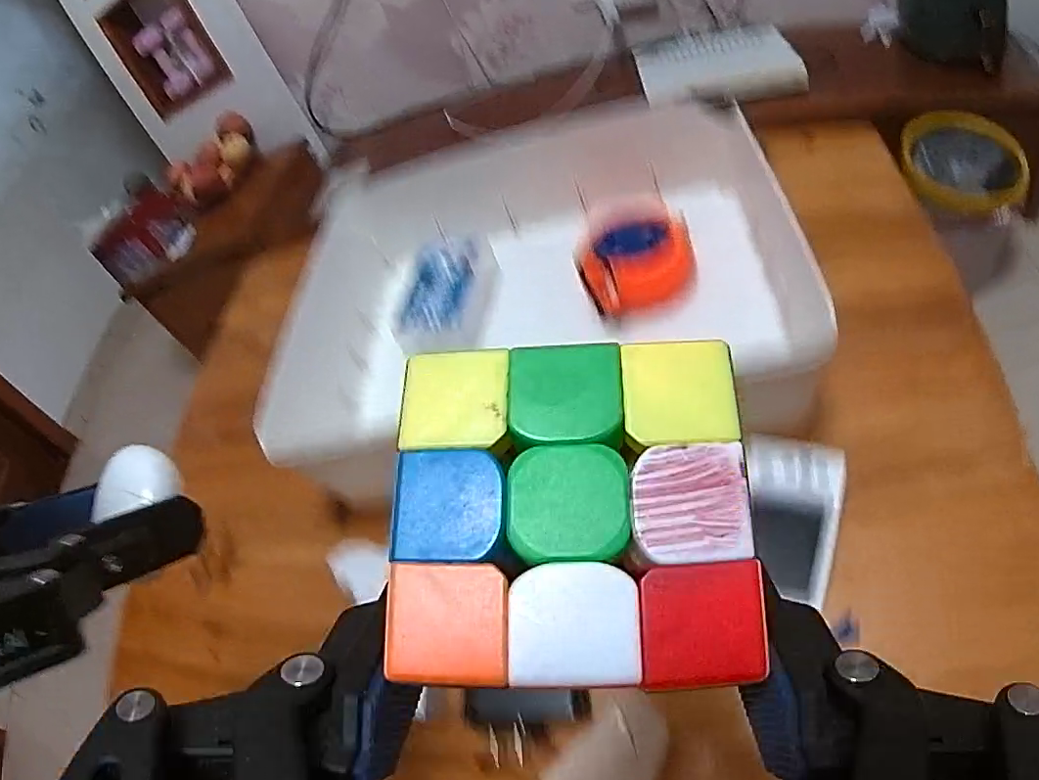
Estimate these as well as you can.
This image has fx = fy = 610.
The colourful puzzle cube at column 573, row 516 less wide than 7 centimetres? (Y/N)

Y

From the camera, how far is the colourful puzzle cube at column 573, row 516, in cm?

8.4 centimetres

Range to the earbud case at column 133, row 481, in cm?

14.3 centimetres

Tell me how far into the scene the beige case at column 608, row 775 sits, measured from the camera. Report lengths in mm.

219 millimetres

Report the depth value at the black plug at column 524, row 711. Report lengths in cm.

24.7 centimetres

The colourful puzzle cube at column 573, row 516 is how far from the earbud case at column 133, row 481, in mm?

146 millimetres

